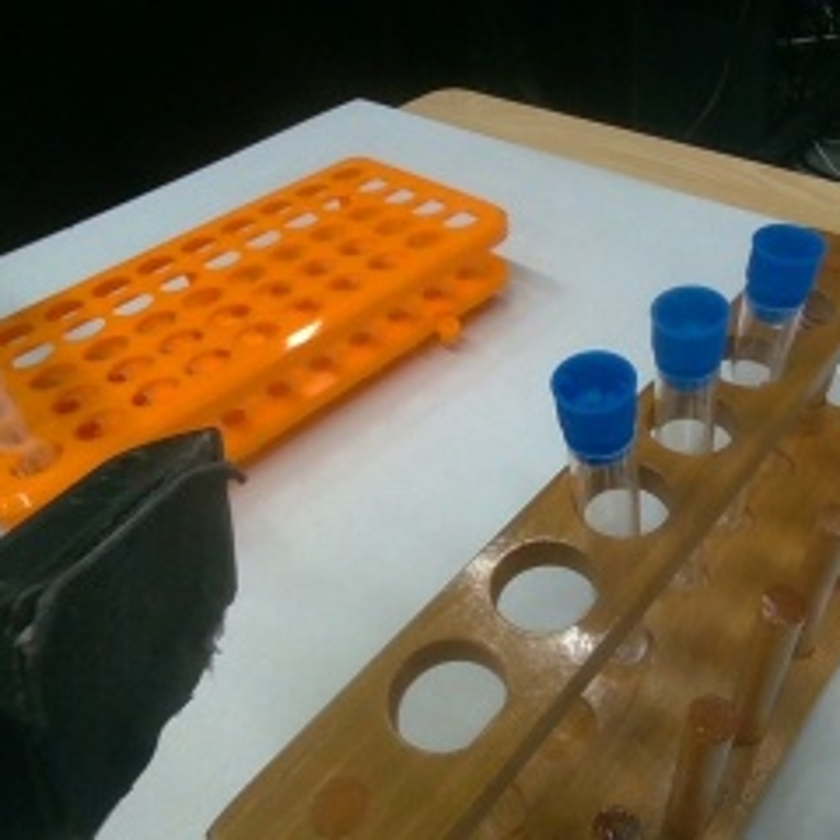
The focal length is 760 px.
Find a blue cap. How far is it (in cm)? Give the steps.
Location: (596, 376)
Opposite edges: (593, 351), (593, 460)
Size in pixels = 460 - 351 = 109 px
Actual size ~ 2.1 cm
Depth = focal length * actual size / size in pixels = 760 * 2.1 / 109 = 14.6 cm
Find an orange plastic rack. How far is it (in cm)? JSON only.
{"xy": [246, 323], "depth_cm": 31.0}
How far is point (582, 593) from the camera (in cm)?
25.7
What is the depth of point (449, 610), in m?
0.16
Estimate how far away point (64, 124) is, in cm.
101.0
